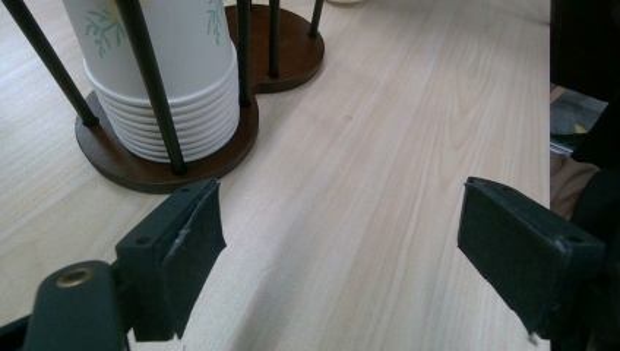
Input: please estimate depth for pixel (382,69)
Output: 27.4 cm.
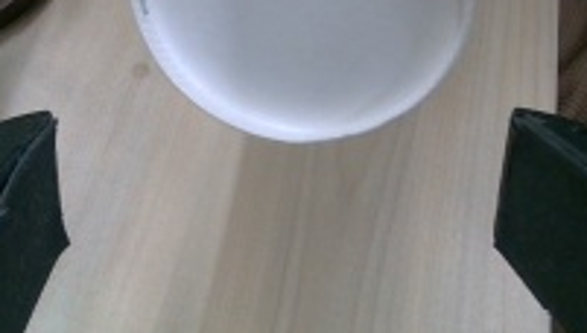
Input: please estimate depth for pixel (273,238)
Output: 20.5 cm.
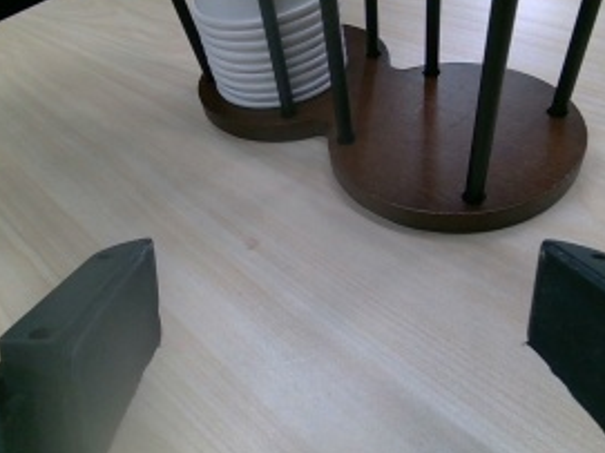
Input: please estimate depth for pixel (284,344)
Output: 16.4 cm.
